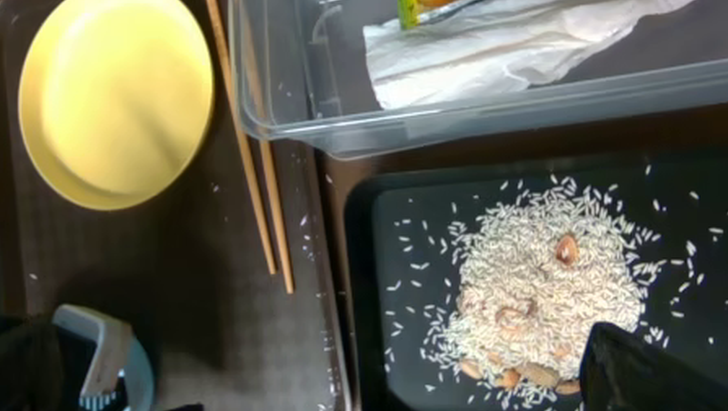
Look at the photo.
- The point at (95, 247) further away than the point at (618, 217)? Reply YES or NO.
- YES
- Camera distance of the point at (48, 400) (cm)? Answer in a sentence.
- The scene depth at the point at (48, 400) is 8.9 centimeters.
- I'm wondering how far the point at (95, 247) is from the point at (292, 260). (Unit: cm) Answer in a sentence.
- Measured point to point, the point at (292, 260) and the point at (95, 247) are 17.6 centimeters apart.
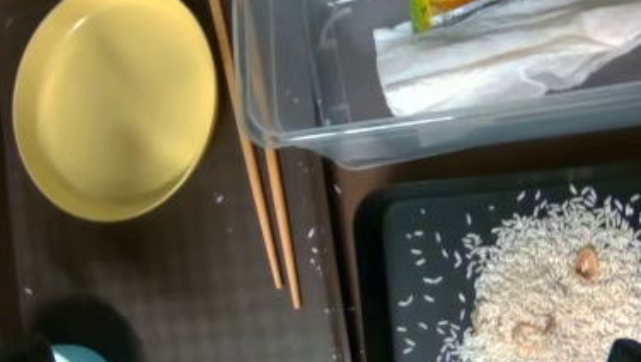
- The point at (17, 316) further away than the point at (408, 306)? Reply YES or NO.
- YES
- Camera distance of the point at (575, 77) (cm)? Answer in a sentence.
- The scene depth at the point at (575, 77) is 31.4 centimeters.
- I'm wondering how far the point at (17, 316) is from the point at (575, 77). (Unit: cm) Answer in a sentence.
- Measured point to point, the point at (575, 77) and the point at (17, 316) are 45.9 centimeters apart.
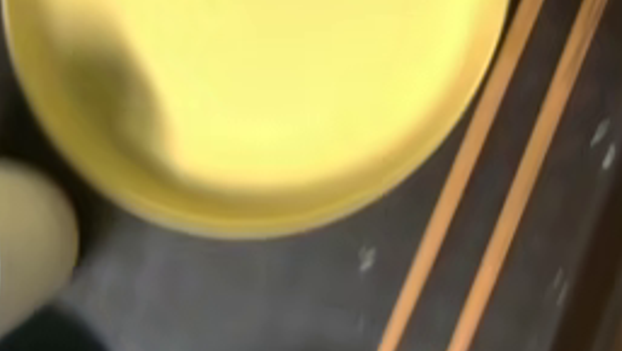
- Camera distance of the point at (451, 284) (cm)? Answer in a sentence.
- The scene depth at the point at (451, 284) is 29.6 centimeters.
- I'm wondering how far the point at (553, 328) is from the point at (369, 226). (Unit: cm) Answer in a sentence.
- Measured point to point, the point at (369, 226) and the point at (553, 328) are 7.5 centimeters apart.
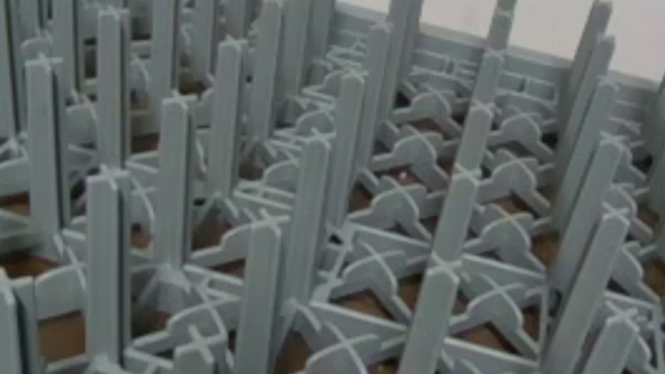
- Camera distance of the point at (445, 84) (cm)? Answer in a sentence.
- The scene depth at the point at (445, 84) is 51.4 centimeters.
- I'm wondering how far the point at (317, 244) is from the point at (485, 119). (Unit: cm) Answer in a sentence.
- Measured point to point, the point at (485, 119) and the point at (317, 244) are 11.1 centimeters apart.
